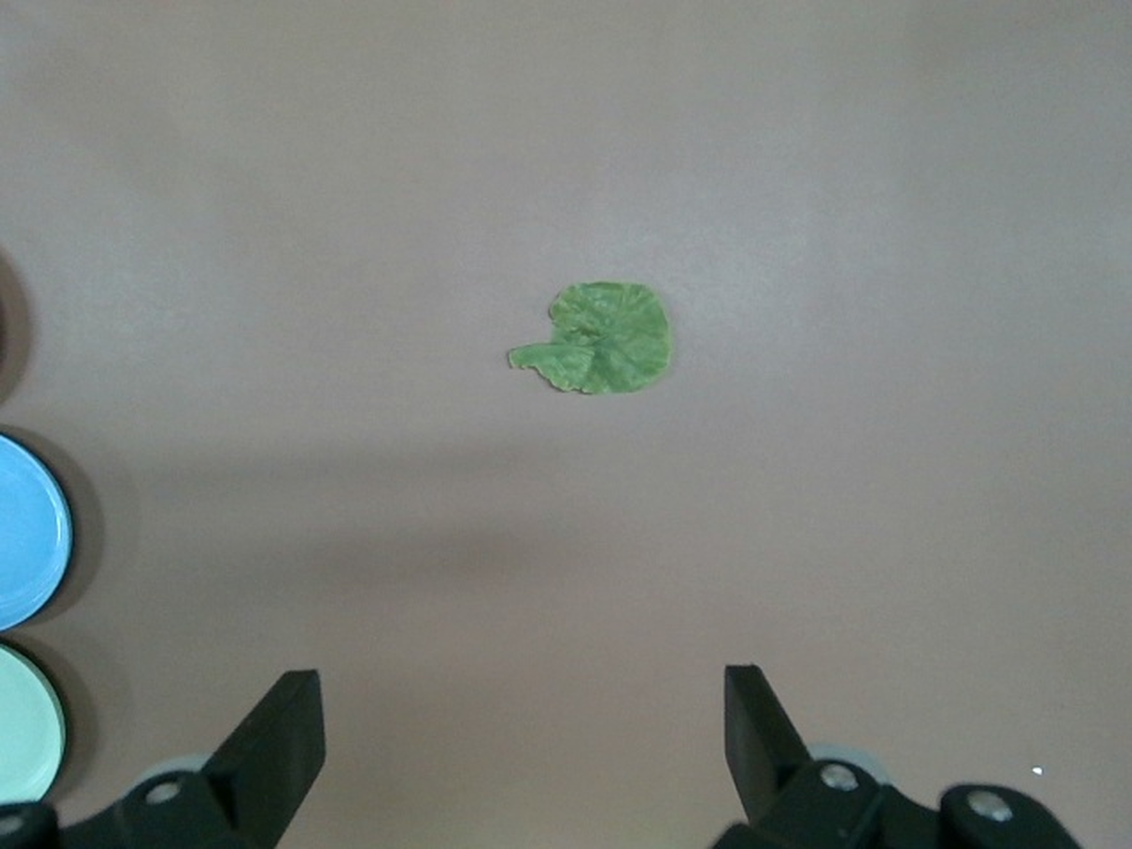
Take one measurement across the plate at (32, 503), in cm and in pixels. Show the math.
Real size ≈ 14.4 cm
Edge pixels: (36, 457), (36, 611)
Size in the image = 611 - 457 = 154 px
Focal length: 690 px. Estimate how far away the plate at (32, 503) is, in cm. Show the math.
Depth = focal length · real size / size in the image = 690 · 14.4 / 154 = 64.5 cm
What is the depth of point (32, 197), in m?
0.618
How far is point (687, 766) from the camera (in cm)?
66.9
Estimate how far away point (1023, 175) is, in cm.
60.6
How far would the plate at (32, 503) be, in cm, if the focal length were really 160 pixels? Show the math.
Depth = focal length · real size / size in the image = 160 · 14.4 / 154 = 15.0 cm
